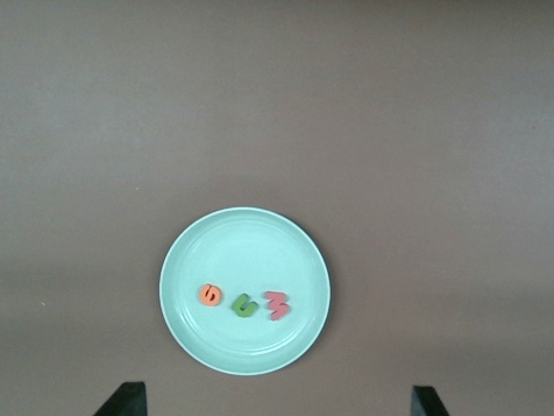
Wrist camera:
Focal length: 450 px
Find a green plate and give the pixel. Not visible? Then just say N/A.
(246, 242)
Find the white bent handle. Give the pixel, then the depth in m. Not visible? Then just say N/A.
N/A
